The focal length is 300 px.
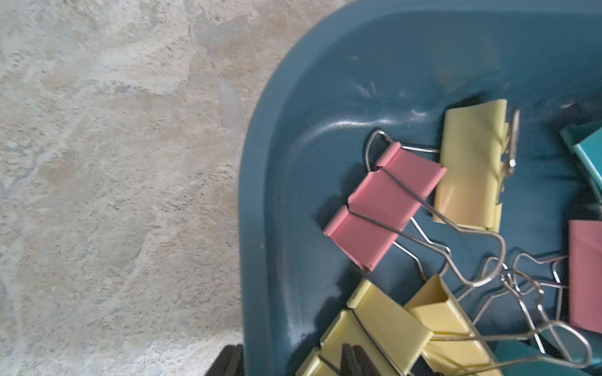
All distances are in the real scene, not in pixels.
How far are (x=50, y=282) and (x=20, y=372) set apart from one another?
0.032 meters

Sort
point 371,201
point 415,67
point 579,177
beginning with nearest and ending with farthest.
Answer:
point 415,67
point 371,201
point 579,177

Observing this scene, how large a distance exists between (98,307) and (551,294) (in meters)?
0.201

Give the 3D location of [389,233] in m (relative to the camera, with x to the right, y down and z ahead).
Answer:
(0.037, 0.018, 0.125)

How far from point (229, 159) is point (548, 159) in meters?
0.155

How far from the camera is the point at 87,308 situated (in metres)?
0.114

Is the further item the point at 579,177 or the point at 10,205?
the point at 579,177

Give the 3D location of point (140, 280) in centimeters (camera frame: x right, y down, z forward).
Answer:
(-6.3, 3.4, 11.7)

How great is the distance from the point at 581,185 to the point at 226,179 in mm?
174

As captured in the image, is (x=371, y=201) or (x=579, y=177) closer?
(x=371, y=201)

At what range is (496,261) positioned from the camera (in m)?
0.142

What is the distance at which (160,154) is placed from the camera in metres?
0.118

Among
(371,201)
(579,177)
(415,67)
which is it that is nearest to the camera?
(415,67)

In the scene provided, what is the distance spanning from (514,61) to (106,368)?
185 millimetres

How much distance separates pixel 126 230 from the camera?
0.116 meters

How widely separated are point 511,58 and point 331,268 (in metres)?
0.100

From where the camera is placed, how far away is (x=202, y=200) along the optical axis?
121 millimetres

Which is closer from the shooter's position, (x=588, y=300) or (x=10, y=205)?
(x=10, y=205)

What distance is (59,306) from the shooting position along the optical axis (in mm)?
112

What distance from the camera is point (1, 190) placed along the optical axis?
10.8 centimetres

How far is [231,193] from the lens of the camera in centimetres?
12.3

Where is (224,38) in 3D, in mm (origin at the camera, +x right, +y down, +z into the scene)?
(-32, -58, 121)

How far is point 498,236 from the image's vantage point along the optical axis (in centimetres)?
13.3
